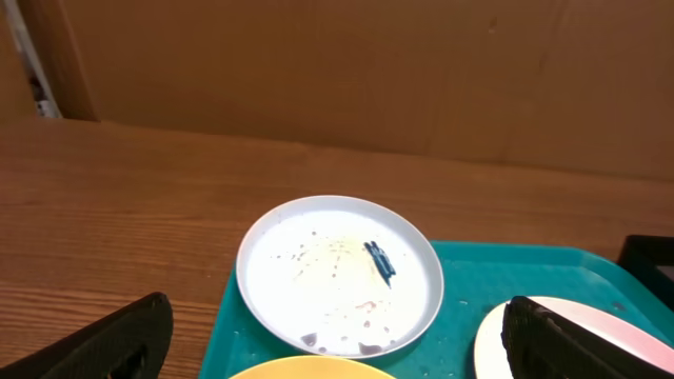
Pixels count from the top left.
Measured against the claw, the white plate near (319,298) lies left.
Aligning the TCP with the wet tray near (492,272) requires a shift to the right.
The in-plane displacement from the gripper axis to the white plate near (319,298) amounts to 1 in to the left and 6 in down.
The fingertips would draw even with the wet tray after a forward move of 8 in.
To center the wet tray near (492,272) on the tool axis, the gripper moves 6 in to the right and 6 in down.
